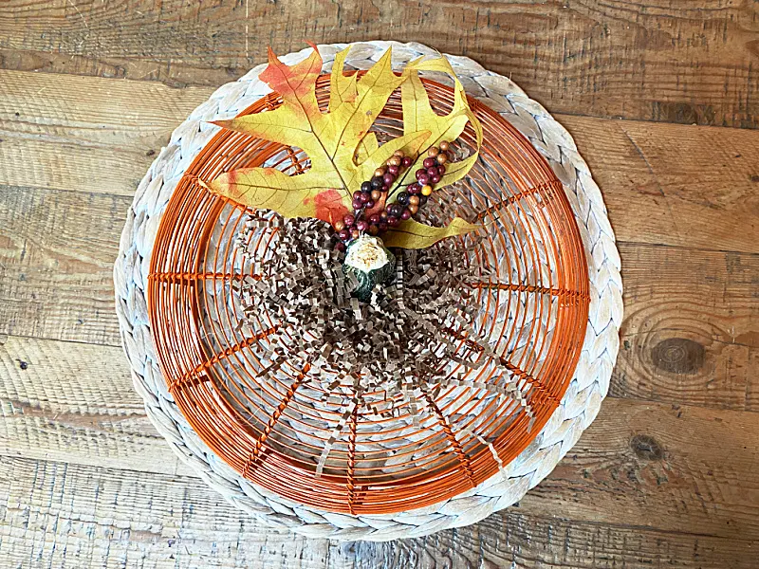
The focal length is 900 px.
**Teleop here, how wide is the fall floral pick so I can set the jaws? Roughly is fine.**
0.19 meters

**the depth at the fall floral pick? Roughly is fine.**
0.68 meters

